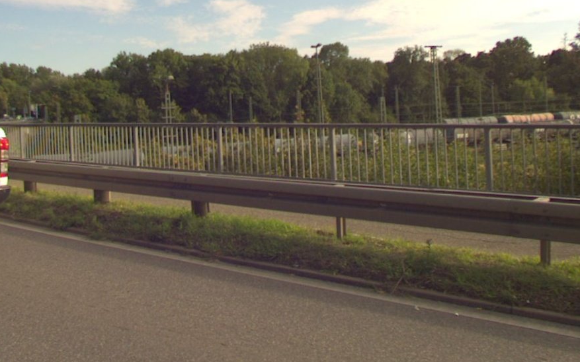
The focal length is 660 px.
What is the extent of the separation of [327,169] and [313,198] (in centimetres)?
360

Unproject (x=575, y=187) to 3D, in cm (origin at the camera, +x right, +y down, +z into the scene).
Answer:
(344, 5, 849)

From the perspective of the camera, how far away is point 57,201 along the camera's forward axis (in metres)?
9.39

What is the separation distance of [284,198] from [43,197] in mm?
4696

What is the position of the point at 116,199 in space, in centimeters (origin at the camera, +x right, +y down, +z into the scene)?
(-264, 27, 983)

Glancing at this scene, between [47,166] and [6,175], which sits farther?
[47,166]

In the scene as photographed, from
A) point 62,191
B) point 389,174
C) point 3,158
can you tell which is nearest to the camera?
point 3,158

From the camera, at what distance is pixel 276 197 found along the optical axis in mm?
6972

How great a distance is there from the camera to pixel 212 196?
7.45 meters

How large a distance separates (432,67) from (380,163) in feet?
196

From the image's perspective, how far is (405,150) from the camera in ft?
33.1

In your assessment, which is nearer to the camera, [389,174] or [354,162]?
[389,174]

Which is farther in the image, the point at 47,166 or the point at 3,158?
the point at 47,166

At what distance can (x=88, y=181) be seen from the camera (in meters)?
8.93

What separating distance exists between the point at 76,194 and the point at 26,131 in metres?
7.15

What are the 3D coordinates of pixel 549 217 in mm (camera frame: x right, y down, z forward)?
(2033, 264, 5512)

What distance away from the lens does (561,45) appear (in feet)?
43.4

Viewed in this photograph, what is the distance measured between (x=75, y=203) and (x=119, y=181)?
46.0 inches

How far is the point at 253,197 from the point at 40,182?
402cm

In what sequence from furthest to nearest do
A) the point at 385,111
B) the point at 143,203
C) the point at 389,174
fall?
the point at 385,111 → the point at 389,174 → the point at 143,203

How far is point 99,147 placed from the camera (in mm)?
13740

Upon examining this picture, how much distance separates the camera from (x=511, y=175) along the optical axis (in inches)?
374

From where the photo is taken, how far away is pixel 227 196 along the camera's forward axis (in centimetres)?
730
